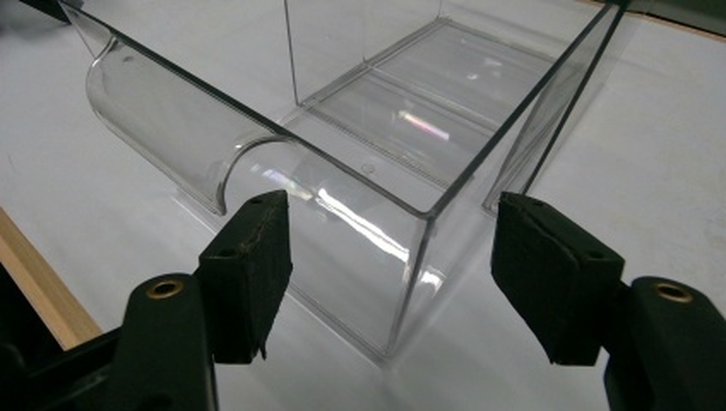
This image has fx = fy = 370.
camera to the surface at (516, 386) distance pls
Roughly is fine. Roughly 0.14 meters
How far off is the surface at (714, 279) from the surface at (394, 120)? Roughly is fine. Roughly 0.19 meters
How far is the surface at (394, 120) from me, looking through this camera? Roughly is fine. Roughly 0.25 meters
Report the point-to-point distance between the surface at (620, 142) and the surface at (653, 95). Roughly is fine. Roughly 0.08 meters
In terms of distance from the camera, does the surface at (360, 81) exceed the surface at (714, 279)? (Y/N) Y
checking depth order, the surface at (653, 95) or the surface at (571, 74) nearer the camera? The surface at (571, 74)
